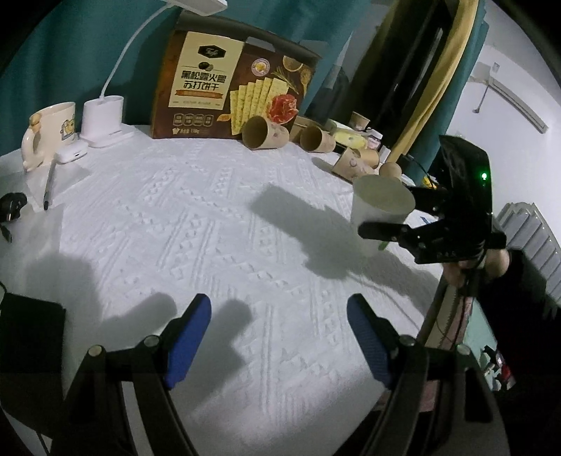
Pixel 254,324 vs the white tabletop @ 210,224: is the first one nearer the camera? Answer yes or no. Yes.
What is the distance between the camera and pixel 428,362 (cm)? Roughly 5.6 cm.
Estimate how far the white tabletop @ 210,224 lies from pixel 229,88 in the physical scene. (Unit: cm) Roughly 30.1 cm.
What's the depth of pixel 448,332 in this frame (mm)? Roughly 820 mm.
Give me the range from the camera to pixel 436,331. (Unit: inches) Roughly 36.7 in.
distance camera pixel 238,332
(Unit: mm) Roughly 154 mm.
